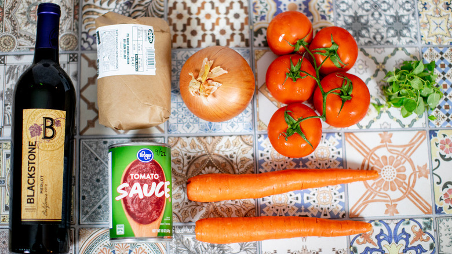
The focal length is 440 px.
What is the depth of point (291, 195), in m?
0.58
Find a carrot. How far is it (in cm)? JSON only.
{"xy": [268, 182], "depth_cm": 55.3}
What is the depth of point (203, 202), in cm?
56.3
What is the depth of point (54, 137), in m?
0.51
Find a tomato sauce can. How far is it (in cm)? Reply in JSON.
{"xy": [141, 192], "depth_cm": 49.7}
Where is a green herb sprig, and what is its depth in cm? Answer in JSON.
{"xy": [412, 89], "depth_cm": 55.4}
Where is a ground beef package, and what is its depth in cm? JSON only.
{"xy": [132, 71], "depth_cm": 52.0}
